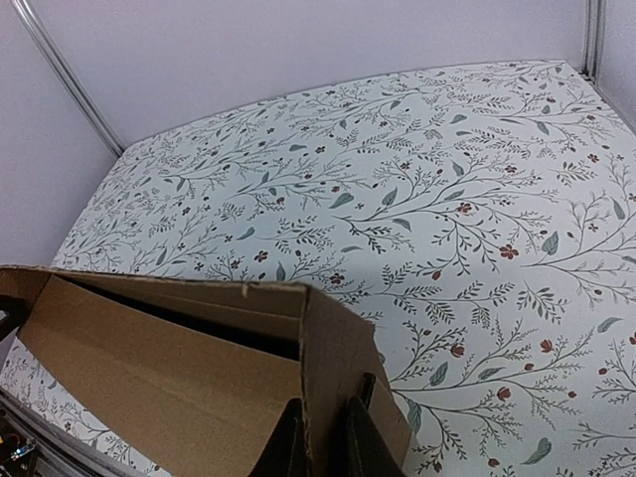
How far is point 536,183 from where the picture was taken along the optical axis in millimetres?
343

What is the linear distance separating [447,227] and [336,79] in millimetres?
446

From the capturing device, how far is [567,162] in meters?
0.345

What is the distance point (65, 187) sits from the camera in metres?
0.684

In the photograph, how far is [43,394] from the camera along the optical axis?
36.3 cm

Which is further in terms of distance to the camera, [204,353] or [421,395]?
[421,395]

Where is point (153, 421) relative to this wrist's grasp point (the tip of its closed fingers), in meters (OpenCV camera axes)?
(-0.079, 0.034, 0.036)

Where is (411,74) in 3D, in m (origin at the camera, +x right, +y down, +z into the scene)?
(0.179, -0.315, 0.590)

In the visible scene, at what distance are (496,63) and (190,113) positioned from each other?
697mm

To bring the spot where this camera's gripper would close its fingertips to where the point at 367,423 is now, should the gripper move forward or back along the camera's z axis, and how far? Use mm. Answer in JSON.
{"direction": "back", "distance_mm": 18}

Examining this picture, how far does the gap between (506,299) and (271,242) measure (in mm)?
273

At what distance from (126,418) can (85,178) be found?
849 mm

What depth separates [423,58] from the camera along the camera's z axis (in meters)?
0.577

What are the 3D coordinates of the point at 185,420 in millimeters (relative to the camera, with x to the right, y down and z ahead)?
(-59, 81, 126)

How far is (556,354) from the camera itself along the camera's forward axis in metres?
0.227

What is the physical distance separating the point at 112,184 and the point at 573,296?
88.8 cm

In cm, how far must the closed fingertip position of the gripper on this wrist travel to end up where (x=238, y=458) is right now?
5.0

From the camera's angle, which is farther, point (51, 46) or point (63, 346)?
point (51, 46)

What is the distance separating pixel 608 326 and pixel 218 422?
31.7cm

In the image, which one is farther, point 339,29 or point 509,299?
point 339,29

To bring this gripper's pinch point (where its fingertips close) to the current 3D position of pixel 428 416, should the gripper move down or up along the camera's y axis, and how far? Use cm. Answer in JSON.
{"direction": "down", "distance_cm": 9.2}

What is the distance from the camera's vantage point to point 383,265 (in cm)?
34.3

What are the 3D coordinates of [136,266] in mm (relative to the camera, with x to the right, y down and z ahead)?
(-283, 47, 473)

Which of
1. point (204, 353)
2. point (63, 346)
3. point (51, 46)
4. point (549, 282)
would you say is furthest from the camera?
point (51, 46)

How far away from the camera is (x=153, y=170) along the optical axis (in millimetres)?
668

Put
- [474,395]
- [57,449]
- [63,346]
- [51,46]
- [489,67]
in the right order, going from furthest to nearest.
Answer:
[51,46] → [489,67] → [57,449] → [474,395] → [63,346]

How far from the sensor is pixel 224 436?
0.384ft
